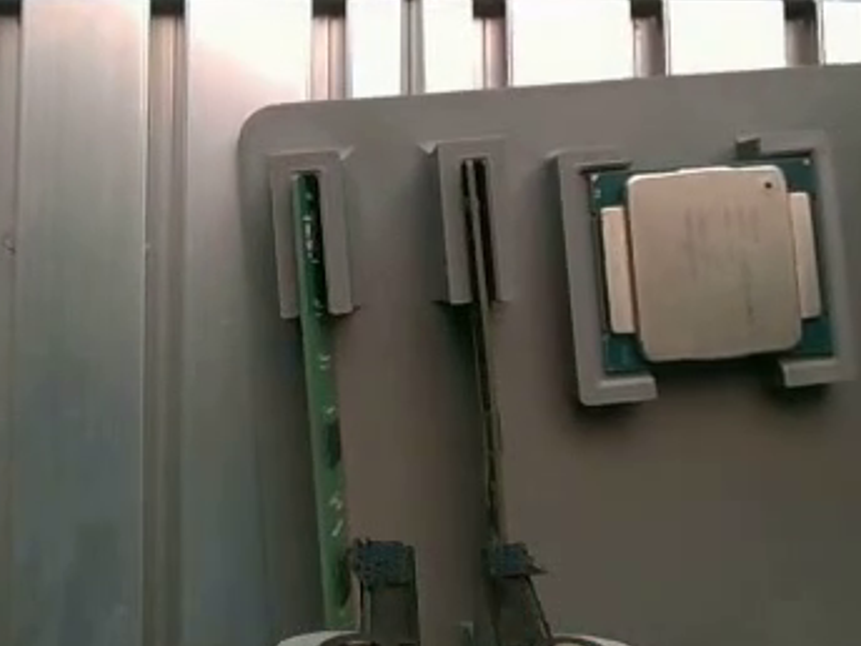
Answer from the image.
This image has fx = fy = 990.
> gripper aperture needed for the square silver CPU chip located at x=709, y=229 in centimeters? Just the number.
3.8
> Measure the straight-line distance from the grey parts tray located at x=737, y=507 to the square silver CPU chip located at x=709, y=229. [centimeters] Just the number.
6.8
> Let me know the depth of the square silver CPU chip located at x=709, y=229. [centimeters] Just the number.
22.3
